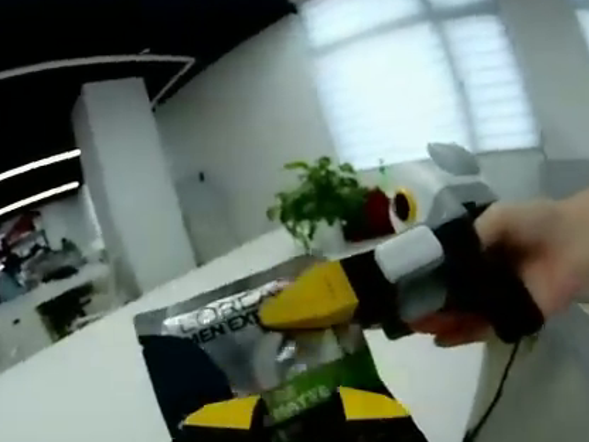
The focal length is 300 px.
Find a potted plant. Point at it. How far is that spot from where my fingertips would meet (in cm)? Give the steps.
Where the fingertips would meet: at (272, 370), depth ≈ 12.4 cm
Potted plant: at (330, 196), depth ≈ 103.0 cm
Forward = object depth − fingertip depth = 103.0 − 12.4 = 90.6 cm
Right of the fingertips ≈ 18.6 cm
Down from the fingertips ≈ -25.5 cm
Total distance = √(forward² + right² + down²) = √(90.6² + 18.6² + (-25.5)²) = 95.9 cm
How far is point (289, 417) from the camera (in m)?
0.12
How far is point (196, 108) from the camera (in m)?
3.27
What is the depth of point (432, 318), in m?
0.16
